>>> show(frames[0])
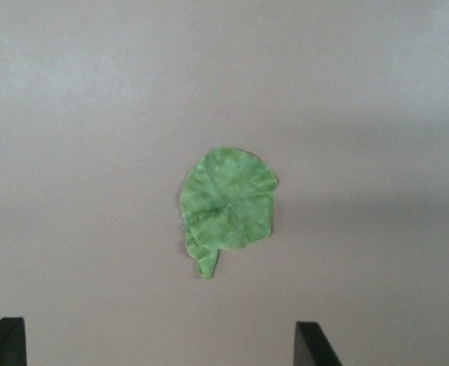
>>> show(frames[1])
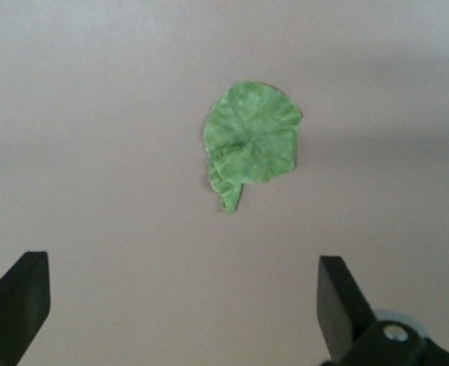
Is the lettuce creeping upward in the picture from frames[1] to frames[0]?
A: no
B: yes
A: no
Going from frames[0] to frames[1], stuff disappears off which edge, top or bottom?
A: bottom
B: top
B: top
